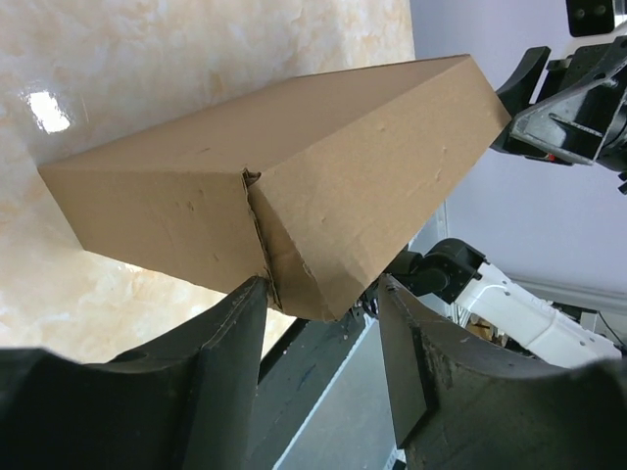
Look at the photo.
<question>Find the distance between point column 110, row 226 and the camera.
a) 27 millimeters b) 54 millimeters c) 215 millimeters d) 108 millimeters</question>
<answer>c)</answer>
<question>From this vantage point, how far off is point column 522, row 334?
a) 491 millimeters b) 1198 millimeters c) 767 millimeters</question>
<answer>a)</answer>
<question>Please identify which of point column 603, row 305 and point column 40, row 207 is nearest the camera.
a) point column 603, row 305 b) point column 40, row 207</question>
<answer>b)</answer>
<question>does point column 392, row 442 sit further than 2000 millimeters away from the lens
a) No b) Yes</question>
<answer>a)</answer>
